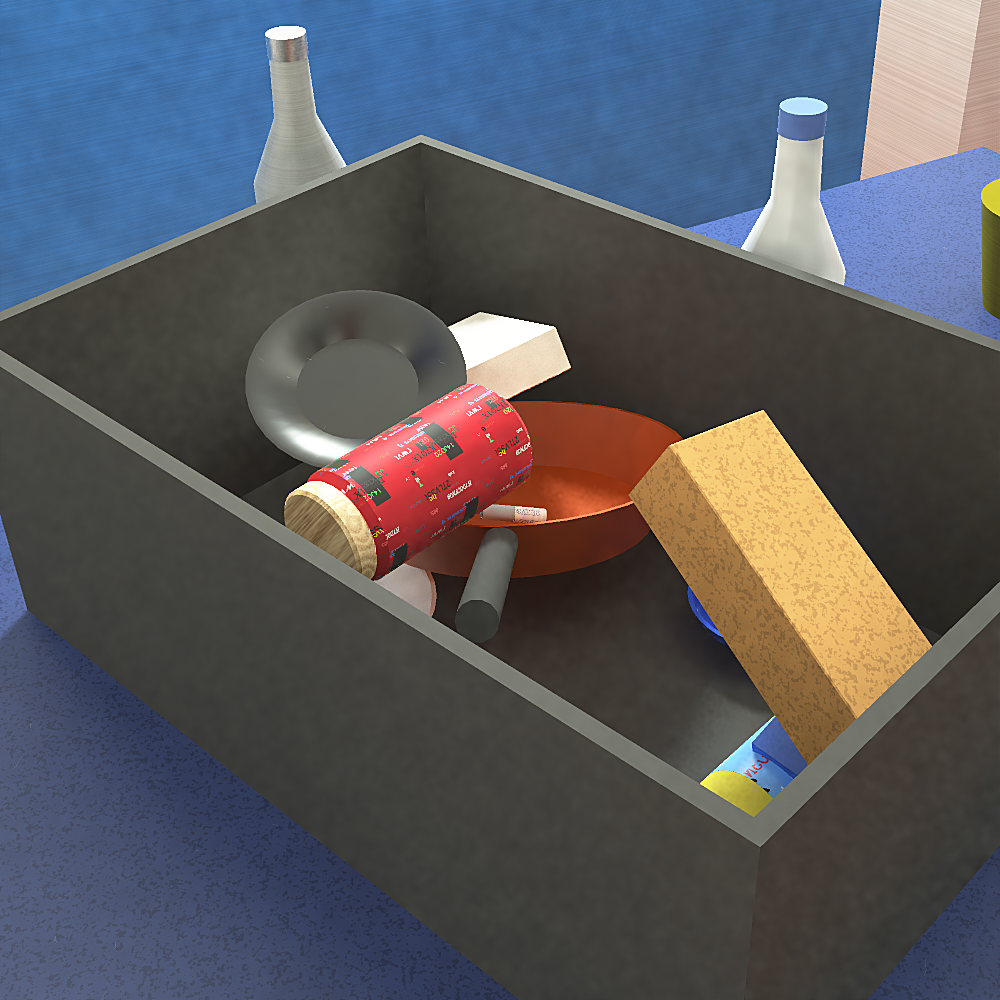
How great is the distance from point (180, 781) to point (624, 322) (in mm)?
438

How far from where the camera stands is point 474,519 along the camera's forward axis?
1.005m

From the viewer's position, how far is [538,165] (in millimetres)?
1610

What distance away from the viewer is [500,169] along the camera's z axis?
3.532 ft

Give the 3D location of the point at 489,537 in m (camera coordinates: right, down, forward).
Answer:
(-0.006, 0.022, 0.862)

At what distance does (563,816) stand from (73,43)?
3.096 feet

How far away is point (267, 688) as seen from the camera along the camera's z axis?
812 millimetres

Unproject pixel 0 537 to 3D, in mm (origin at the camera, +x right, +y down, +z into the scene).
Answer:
(-371, 28, 1103)

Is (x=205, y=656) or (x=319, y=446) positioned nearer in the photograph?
(x=205, y=656)

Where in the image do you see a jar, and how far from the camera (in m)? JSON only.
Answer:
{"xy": [414, 481], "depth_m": 0.827}

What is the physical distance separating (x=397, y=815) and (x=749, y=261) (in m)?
0.421

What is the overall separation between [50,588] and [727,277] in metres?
0.490

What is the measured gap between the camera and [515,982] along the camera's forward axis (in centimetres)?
76.1

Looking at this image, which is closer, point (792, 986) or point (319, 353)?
point (792, 986)

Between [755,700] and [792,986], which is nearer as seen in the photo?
[792,986]

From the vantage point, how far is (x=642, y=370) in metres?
1.064

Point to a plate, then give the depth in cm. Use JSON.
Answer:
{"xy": [348, 371], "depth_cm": 96.7}

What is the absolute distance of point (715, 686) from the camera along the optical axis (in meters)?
0.946

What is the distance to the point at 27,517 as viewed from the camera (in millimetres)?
952
